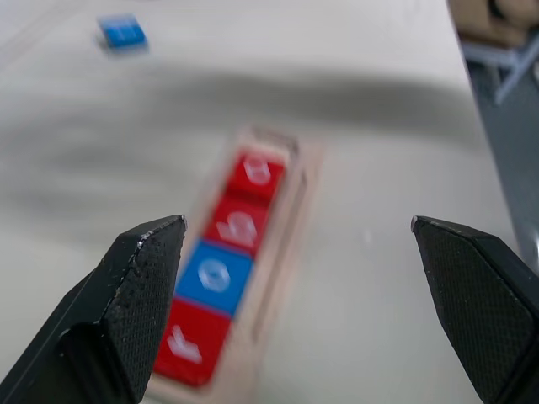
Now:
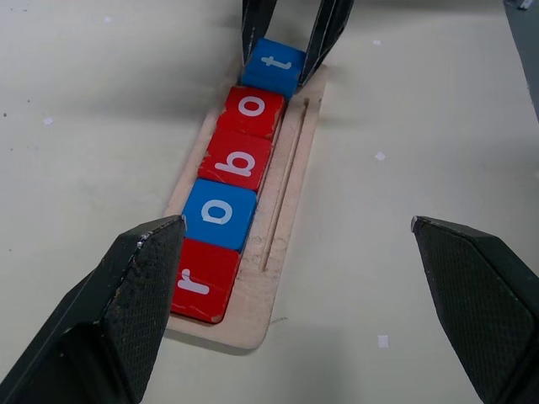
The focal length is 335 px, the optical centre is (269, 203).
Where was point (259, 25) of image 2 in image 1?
moved
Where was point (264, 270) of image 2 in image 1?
[255, 338]
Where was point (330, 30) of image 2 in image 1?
moved
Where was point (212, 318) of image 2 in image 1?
[199, 384]
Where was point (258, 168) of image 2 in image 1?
[257, 234]
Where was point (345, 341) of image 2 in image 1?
out of view
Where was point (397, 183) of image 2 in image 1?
[384, 262]
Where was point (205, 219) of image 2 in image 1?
[201, 280]
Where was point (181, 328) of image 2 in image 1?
[166, 392]
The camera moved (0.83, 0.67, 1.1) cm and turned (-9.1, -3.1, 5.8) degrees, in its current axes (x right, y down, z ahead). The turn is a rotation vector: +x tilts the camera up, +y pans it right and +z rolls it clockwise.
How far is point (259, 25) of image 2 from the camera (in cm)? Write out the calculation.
Same point in image 1: it moved, so can't triangulate
Depth ≈ 18.3 cm
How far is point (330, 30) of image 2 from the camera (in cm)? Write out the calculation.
Same point in image 1: it moved, so can't triangulate
Depth ≈ 17.0 cm
